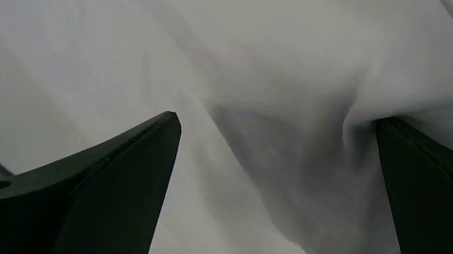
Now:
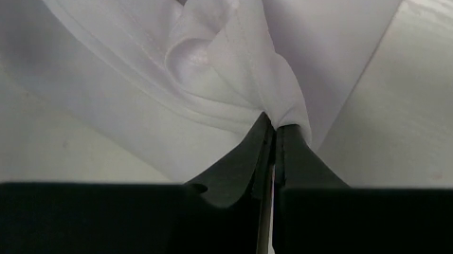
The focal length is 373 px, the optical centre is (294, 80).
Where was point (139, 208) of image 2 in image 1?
on the gripper
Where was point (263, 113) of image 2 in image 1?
moved
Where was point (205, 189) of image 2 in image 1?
on the gripper
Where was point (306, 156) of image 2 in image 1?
on the gripper
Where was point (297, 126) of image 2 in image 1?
on the gripper
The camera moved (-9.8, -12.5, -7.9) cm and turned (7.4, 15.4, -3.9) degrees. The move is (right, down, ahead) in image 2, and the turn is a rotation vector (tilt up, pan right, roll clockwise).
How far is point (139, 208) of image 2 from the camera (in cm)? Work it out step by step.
Match in image 1: it moves with the camera, so can't triangulate
Depth ≈ 3.3 cm
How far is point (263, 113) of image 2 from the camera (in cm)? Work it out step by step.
Match in image 1: it moved, so can't triangulate
Depth ≈ 14.1 cm
